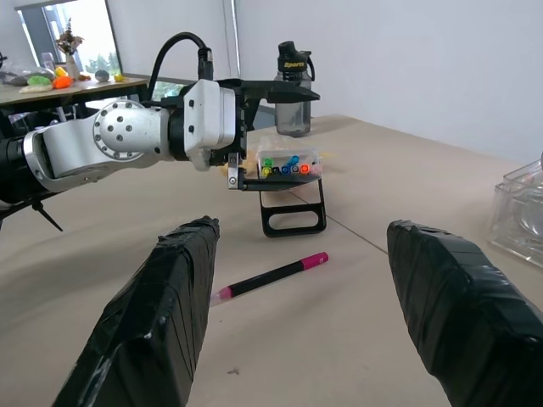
A string stretched from the surface at (300, 143) to the pen holder at (288, 165) would measure 32.5 centimetres.
The pen holder at (288, 165) lies at roughly 37.3 centimetres from the camera.
Measured in 3D, the distance from the surface at (278, 116) to the surface at (338, 362) is 58.2 centimetres.
